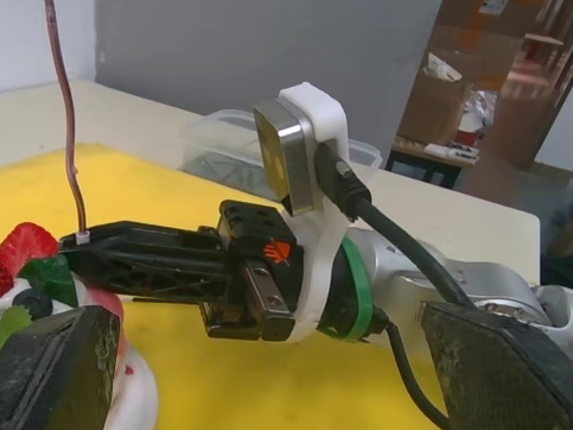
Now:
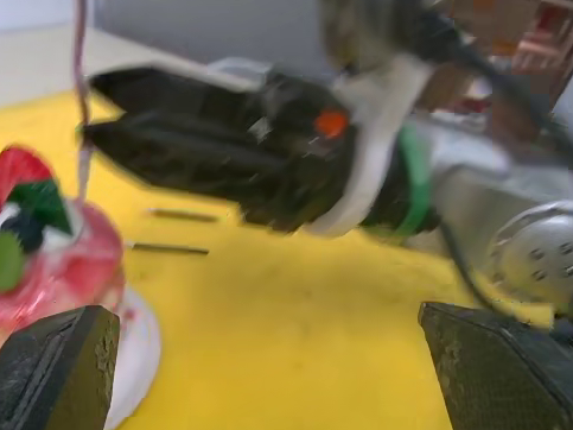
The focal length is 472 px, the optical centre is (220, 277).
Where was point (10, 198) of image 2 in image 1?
[22, 273]
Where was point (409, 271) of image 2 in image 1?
hidden
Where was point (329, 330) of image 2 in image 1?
[321, 380]
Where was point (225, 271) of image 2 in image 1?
hidden
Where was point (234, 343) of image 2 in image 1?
[230, 396]
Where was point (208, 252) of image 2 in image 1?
hidden
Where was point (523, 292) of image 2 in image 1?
hidden
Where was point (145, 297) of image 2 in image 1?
[144, 352]
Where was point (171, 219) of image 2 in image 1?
hidden
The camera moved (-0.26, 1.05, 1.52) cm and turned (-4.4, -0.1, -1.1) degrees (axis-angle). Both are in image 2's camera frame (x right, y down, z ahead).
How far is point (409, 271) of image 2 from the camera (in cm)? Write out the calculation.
In image 1: hidden, so can't triangulate
Estimated depth ≈ 33.0 cm
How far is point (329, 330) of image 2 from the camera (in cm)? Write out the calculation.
In image 1: (321, 380)
Lens distortion: small
Without the rotation = (321, 380) rotated by (4.4, 0.1, 1.1) degrees = (319, 345)
Parallax in y = 345 - 330 = 15 px
Pixels from centre = 345 - 277 = 68 px
Depth = (focal length * move down - pixels from centre * move ahead) / parallax = (472 * 1.05 - 68 * 1.52) / 15 = (495.6 - 103.36) / 15 = 392.24 / 15 = 26.1 cm
